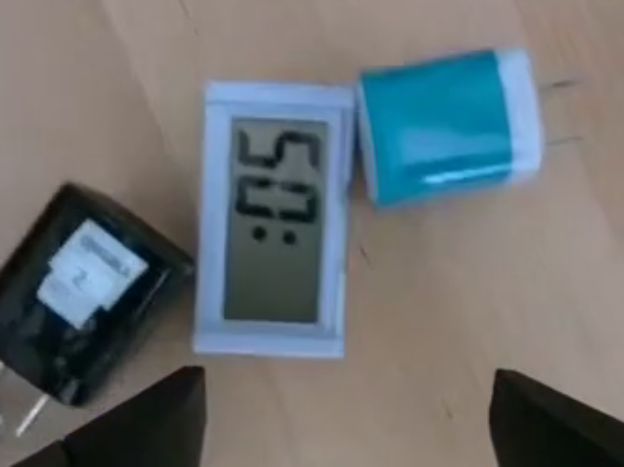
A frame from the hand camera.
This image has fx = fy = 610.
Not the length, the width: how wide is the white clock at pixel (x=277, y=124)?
1.4 inches
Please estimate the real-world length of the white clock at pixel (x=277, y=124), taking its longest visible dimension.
2.6 inches
